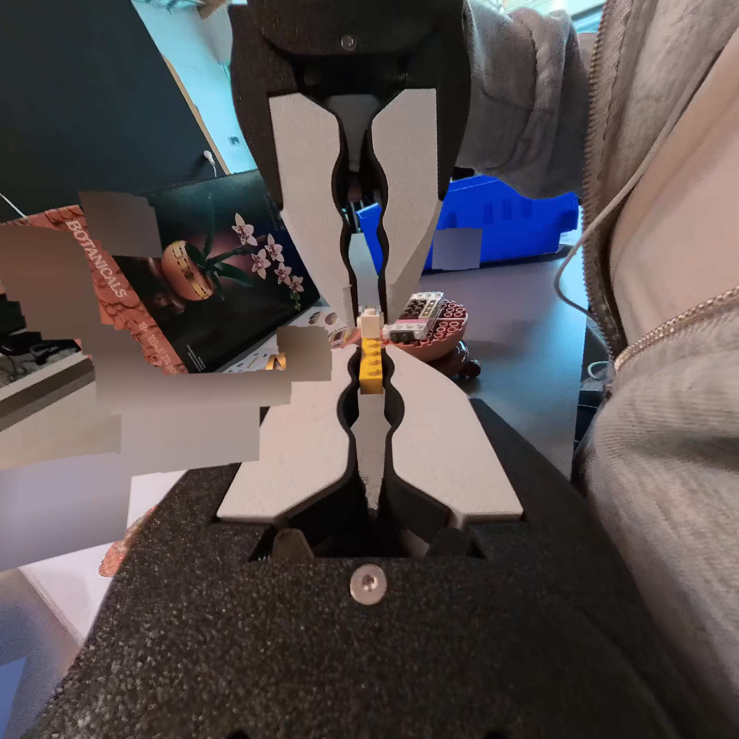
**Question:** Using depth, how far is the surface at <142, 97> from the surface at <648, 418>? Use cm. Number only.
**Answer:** 61.9

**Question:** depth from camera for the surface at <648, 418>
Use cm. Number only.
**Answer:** 11.6

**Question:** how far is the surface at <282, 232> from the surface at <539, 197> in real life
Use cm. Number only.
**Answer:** 31.5

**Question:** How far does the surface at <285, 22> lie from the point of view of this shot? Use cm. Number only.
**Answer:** 11.2

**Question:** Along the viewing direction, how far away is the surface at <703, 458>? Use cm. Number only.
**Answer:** 10.0

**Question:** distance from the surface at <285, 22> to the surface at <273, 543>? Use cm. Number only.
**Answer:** 16.9

